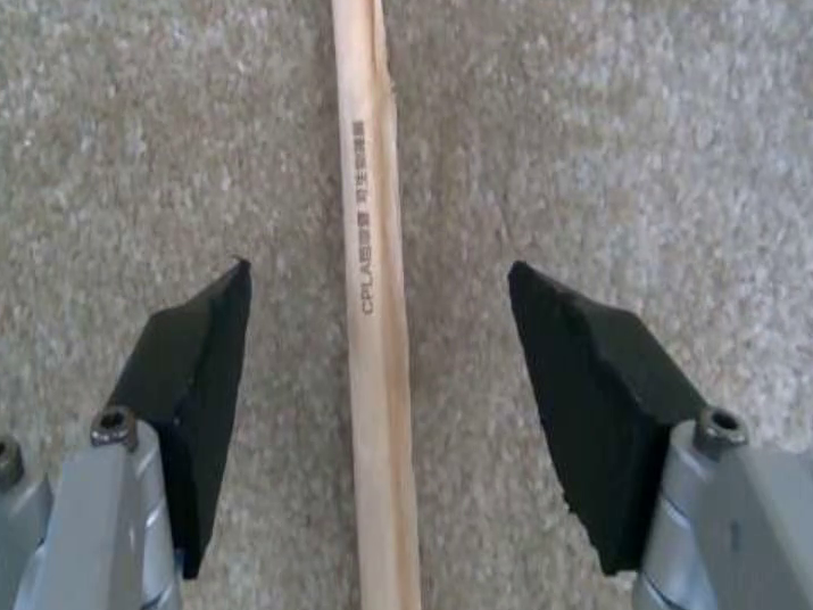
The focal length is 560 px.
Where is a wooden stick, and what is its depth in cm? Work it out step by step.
Position in the image: (370, 184)
Edges: (346, 283), (404, 280)
Size in the image = √((404 − 346)² + (283 − 280)²) = 58 px
True size ≈ 1.4 cm
Distance from the camera = focal length × true size / size in the image = 560 × 1.4 / 58 = 13.5 cm
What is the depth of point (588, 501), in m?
0.099
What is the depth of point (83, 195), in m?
0.149
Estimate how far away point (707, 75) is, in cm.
15.6
